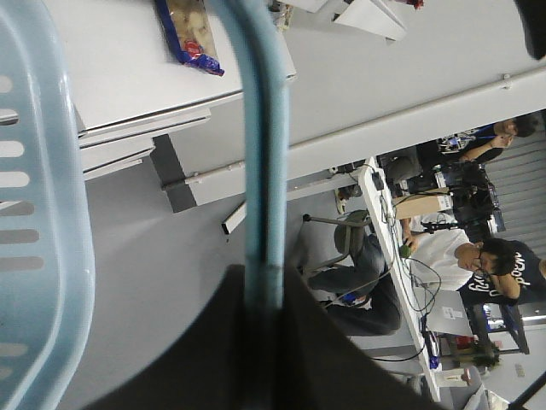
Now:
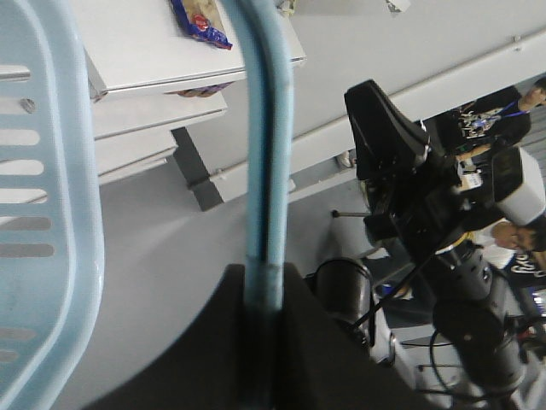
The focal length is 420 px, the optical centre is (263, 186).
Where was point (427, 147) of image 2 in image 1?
moved
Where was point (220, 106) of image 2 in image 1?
[204, 114]
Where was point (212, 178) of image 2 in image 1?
[187, 181]
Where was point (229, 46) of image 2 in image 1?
[220, 72]
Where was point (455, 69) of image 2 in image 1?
[442, 101]
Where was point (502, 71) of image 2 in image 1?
[487, 108]
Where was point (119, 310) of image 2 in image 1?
hidden
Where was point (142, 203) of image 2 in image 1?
[112, 204]
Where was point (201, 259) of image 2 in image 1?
[170, 263]
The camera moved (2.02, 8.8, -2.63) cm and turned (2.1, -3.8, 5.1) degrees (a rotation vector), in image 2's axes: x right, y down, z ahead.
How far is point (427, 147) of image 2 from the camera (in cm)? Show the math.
Match in image 1: it moved, so can't triangulate
Depth by eye: about 33.3 cm
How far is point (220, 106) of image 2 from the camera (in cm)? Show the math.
Match in image 1: (204, 114)
Lens distortion: small
Without the rotation = (204, 114) rotated by (-2.1, 3.8, -5.1) degrees = (227, 134)
Parallax in y = 134 - 106 = 28 px
Pixels from centre = 134 - 186 = -52 px
Depth = (focal length * move down - pixels from centre * move ahead) / parallax = (420 * 8.8 - (-52) * (-2.63)) / 28 = (3696 - 136.76) / 28 = 3559.24 / 28 = 127.1 cm
